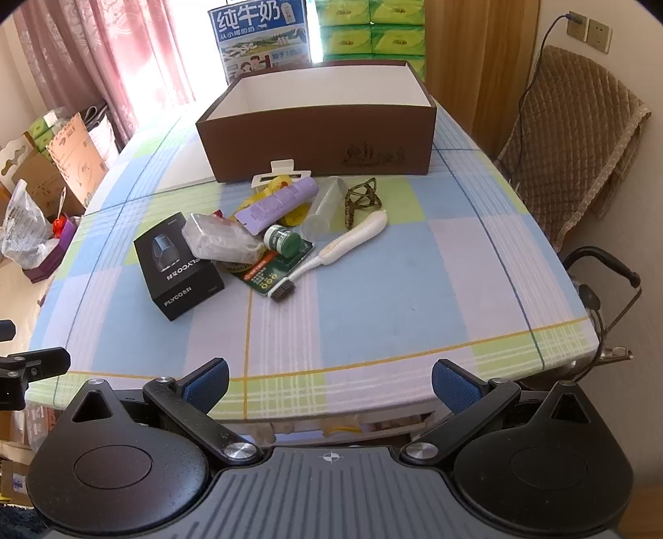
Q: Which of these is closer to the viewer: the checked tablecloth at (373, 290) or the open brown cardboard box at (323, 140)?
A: Pretty sure it's the checked tablecloth.
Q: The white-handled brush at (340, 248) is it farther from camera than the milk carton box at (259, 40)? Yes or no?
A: No.
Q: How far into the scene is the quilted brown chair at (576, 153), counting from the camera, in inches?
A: The quilted brown chair at (576, 153) sits about 23.2 inches away.
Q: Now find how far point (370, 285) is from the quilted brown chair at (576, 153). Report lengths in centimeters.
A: I'd say 76.9 centimeters.
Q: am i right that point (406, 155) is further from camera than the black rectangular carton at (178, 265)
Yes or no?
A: Yes.
